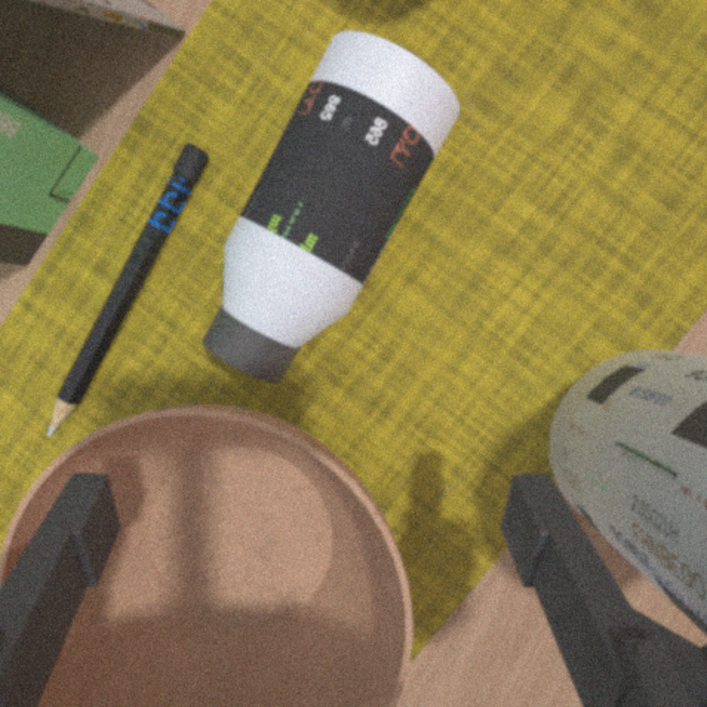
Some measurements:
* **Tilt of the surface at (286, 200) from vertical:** 70 degrees
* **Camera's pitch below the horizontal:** 85 degrees
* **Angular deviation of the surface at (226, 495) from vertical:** 90 degrees
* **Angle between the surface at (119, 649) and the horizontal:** 63 degrees
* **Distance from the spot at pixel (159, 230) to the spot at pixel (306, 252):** 0.068 m
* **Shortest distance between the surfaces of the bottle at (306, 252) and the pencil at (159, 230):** 0.028 m
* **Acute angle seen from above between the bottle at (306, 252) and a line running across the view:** 61 degrees
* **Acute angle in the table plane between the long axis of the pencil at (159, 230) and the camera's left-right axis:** 60 degrees
